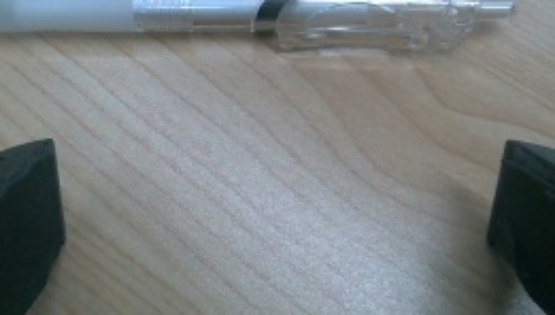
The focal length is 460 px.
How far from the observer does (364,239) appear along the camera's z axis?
10.2cm

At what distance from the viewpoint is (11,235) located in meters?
0.066

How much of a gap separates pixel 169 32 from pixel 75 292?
0.221 ft

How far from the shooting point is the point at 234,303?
0.094m

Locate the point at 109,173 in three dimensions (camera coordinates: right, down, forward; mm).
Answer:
(-38, 4, 102)

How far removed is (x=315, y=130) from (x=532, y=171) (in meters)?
0.046

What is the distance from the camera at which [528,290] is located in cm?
8.5

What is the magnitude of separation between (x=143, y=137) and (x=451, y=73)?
79 mm

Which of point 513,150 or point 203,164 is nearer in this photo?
point 513,150

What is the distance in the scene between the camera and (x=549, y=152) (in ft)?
0.273

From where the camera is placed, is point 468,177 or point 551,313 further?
point 468,177

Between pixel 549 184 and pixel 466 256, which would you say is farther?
pixel 466 256

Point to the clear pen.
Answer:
(222, 9)

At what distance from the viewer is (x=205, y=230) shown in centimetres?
9.9

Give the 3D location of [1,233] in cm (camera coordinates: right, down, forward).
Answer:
(-4.0, 1.1, 6.4)

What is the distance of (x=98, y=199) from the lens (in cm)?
10.0

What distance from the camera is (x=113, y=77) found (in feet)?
0.369

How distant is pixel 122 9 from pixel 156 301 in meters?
0.069
